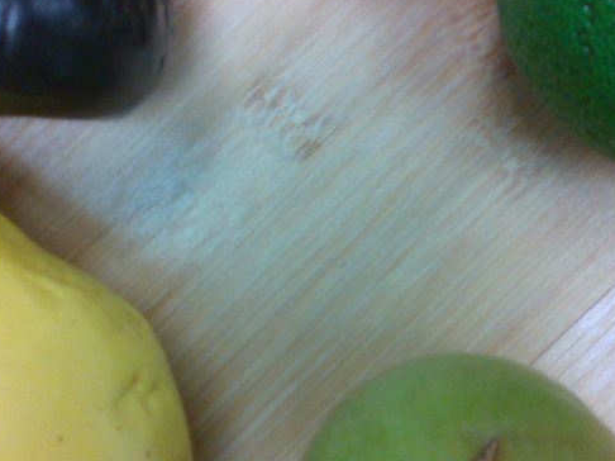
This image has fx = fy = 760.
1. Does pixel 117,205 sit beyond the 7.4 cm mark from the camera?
yep
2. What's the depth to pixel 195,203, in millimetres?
around 147 mm
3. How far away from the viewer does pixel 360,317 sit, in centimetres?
around 15.3 cm
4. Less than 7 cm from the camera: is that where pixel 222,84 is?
nope
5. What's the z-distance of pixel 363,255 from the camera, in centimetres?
around 15.2 cm
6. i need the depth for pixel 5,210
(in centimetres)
around 14.3 cm
